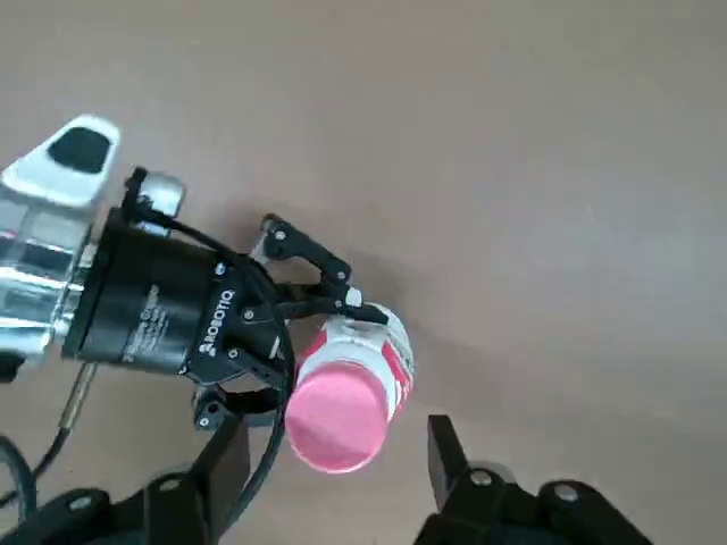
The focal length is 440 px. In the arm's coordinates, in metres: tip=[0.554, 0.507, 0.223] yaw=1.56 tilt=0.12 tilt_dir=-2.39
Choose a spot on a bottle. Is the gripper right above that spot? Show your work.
Bottle: at (354, 379)
Going straight down, the gripper lands at: (347, 410)
Gap right in the image ≈ 0.002 m
Gap up in the image ≈ 0.011 m
Image right, in the arm's axes = (cos(yaw), sin(yaw)) = (cos(1.56), sin(1.56)) = (0.011, 1.000)
Image up, in the arm's axes = (-sin(yaw), cos(yaw)) = (-1.000, 0.011)
Move = gap right × image right + gap up × image up = 0.002 × (0.011, 1.000) + 0.011 × (-1.000, 0.011) = (-0.011, 0.002) m
New position = tip + move = (0.554, 0.507) + (-0.011, 0.002) = (0.543, 0.509) m
Length of the move = √((-0.011)² + 0.002²) = 0.011 m
Lined up (within 0.02 m)? 0.011 < 0.02, so yes
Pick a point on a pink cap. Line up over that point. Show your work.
Pink cap: at (336, 414)
Going straight down, the gripper lands at: (347, 410)
Gap right in the image ≈ -0.005 m
Gap up in the image ≈ -0.002 m
Image right, in the arm's axes = (cos(yaw), sin(yaw)) = (cos(1.56), sin(1.56)) = (0.011, 1.000)
Image up, in the arm's axes = (-sin(yaw), cos(yaw)) = (-1.000, 0.011)
Move = gap right × image right + gap up × image up = -0.005 × (0.011, 1.000) + (-0.002) × (-1.000, 0.011) = (0.002, -0.005) m
New position = tip + move = (0.554, 0.507) + (0.002, -0.005) = (0.556, 0.502) m
Length of the move = √(0.002² + (-0.005)²) = 0.005 m
Lined up to begin with (within 0.02 m)? 0.005 < 0.02, so yes
